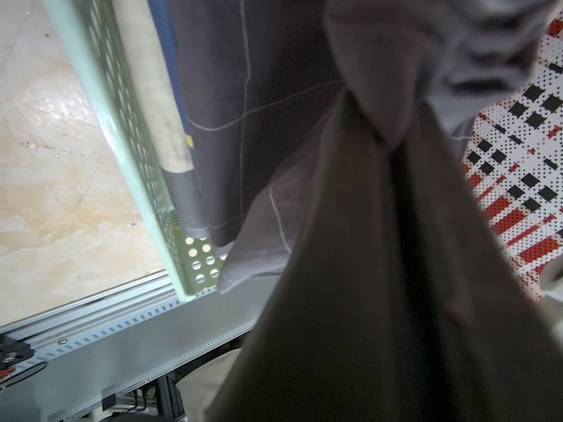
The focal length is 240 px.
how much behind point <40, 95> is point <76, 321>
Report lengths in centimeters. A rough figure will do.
around 16 cm
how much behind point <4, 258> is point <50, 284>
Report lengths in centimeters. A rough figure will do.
around 4 cm
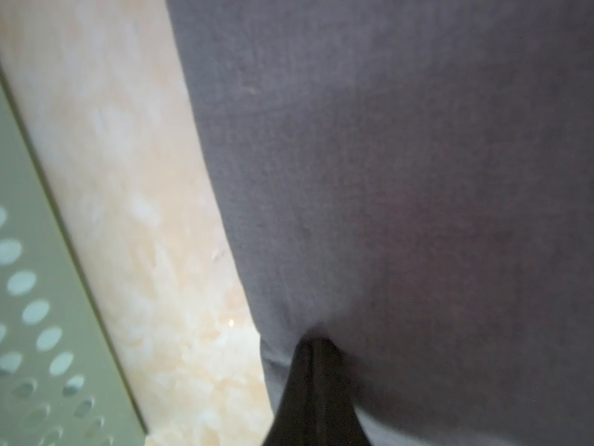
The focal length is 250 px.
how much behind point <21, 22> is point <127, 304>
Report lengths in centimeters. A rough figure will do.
around 3 cm
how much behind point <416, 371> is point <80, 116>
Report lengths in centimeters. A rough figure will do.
around 3 cm
